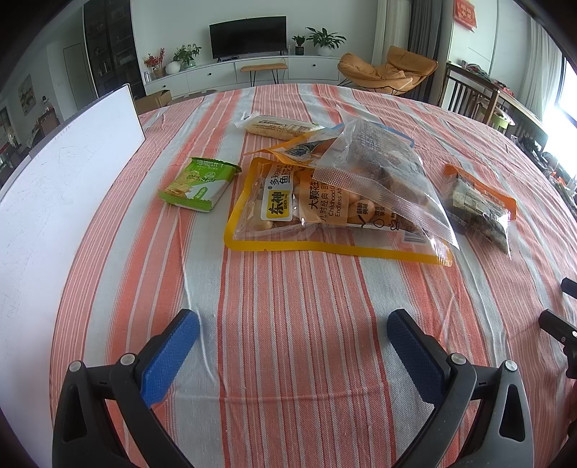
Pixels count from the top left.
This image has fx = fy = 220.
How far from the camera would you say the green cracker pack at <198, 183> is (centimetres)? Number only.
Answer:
17.0
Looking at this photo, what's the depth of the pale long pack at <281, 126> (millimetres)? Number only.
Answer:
222
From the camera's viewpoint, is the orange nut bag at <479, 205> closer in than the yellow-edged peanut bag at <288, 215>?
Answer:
No.
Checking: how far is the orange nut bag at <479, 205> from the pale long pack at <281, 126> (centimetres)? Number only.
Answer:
22.0
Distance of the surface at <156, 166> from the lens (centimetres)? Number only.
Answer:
21.0
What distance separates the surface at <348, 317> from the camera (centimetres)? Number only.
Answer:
11.5
